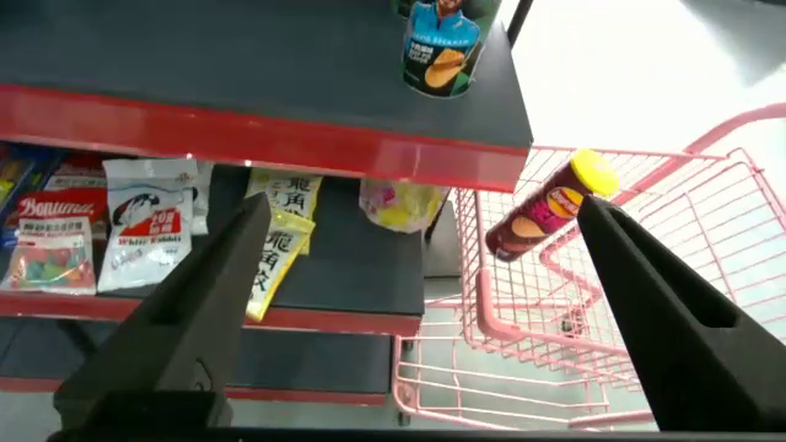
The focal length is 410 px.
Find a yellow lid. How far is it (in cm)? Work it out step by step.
Position in the image: (593, 171)
Opposite edges: (575, 153), (615, 192)
Size in the image = sqrt((615 - 575)^2 + (192 - 153)^2) = 56 px
Physical size: about 6.5 cm
Depth = focal length * physical size / size in the image = 410 * 6.5 / 56 = 47.6 cm
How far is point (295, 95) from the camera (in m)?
0.304
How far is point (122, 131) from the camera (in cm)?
29.4
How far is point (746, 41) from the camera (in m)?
2.622
